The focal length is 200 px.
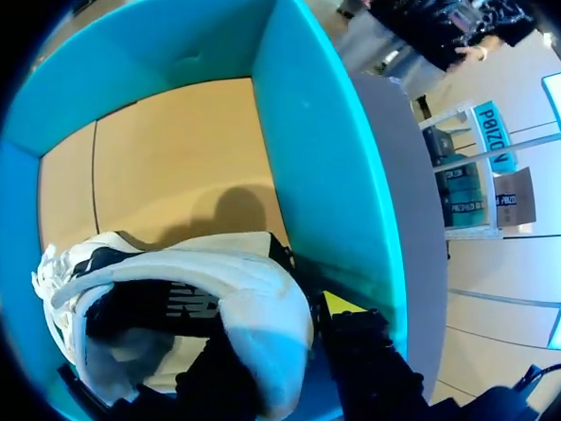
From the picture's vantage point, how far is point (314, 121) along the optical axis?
0.356 feet

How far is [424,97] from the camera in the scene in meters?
1.458

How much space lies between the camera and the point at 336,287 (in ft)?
0.433

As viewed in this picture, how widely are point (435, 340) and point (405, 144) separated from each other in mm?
433

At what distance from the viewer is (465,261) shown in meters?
1.070

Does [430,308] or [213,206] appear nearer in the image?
[213,206]

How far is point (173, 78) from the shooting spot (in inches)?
6.44

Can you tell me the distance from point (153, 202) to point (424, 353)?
1.777 feet

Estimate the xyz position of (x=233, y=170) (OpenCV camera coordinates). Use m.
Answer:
(-0.048, -0.040, 0.196)

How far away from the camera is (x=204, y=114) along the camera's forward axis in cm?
19.1

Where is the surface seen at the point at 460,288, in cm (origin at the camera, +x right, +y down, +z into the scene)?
(151.5, 65.4, 107.9)

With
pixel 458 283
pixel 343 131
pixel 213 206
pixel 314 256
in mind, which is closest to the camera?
pixel 343 131

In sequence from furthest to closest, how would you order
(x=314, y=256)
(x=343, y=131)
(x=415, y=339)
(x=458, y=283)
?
(x=458, y=283) > (x=415, y=339) > (x=314, y=256) > (x=343, y=131)

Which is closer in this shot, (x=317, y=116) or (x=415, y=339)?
(x=317, y=116)

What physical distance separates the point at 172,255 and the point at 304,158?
0.102 meters

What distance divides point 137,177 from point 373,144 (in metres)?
0.210

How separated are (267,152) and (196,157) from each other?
75 millimetres

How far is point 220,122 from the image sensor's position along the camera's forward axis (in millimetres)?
195

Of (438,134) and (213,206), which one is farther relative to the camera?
(438,134)

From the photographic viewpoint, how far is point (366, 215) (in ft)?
0.285

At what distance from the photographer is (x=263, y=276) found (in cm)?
8.2

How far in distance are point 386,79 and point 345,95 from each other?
34.6 cm

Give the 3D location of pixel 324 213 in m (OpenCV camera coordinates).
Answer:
(0.028, 0.002, 0.126)
